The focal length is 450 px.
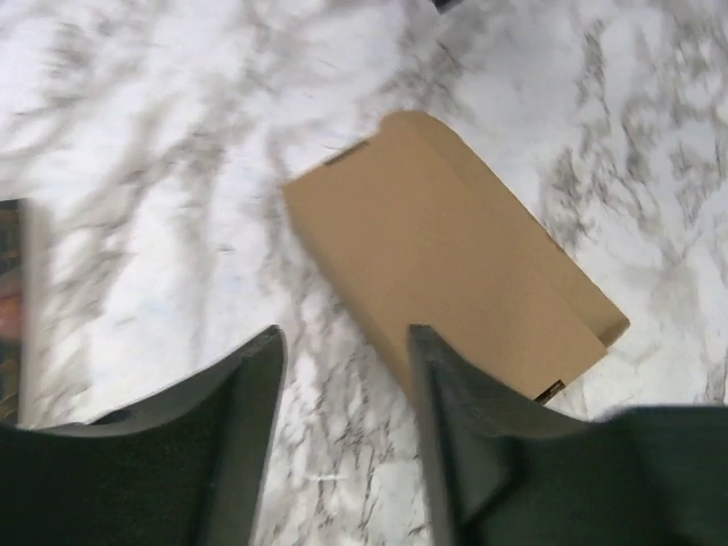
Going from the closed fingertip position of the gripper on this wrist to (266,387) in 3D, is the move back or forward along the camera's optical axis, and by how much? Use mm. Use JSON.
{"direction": "back", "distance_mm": 29}

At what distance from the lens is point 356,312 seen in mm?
248

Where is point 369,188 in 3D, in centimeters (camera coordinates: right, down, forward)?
(0.0, -5.3, 26.1)

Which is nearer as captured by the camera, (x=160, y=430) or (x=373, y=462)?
(x=160, y=430)

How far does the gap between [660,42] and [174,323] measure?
44.8 cm

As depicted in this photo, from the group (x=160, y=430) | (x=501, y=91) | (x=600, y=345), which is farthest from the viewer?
(x=501, y=91)

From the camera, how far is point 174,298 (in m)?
0.291

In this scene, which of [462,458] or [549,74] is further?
[549,74]

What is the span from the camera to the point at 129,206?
313 mm

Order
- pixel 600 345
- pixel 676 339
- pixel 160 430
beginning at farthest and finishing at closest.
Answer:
1. pixel 676 339
2. pixel 600 345
3. pixel 160 430

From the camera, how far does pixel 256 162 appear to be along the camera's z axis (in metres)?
0.328

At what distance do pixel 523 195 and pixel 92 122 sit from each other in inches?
12.99

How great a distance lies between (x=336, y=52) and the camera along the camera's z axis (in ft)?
1.201

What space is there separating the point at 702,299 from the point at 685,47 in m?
0.229

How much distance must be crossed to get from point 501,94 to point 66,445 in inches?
14.82

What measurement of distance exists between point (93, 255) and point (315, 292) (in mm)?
154

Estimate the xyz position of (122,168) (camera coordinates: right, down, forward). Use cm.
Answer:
(-18.0, -8.1, 32.4)

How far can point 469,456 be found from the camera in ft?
0.226

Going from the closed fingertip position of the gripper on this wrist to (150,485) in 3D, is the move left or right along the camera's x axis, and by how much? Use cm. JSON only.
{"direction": "left", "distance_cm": 2.1}

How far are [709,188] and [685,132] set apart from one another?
0.050 m

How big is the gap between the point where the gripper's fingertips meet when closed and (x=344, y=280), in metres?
0.096

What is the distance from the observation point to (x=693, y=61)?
36.9 cm

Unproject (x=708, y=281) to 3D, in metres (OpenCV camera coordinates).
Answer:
(0.232, 0.002, 0.301)

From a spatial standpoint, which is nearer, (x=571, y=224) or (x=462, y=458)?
(x=462, y=458)

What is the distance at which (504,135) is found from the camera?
13.39 inches

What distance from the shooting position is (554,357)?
22.7 cm

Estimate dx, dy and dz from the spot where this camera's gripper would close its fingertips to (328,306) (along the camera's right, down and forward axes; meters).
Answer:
(-0.019, -0.001, 0.141)
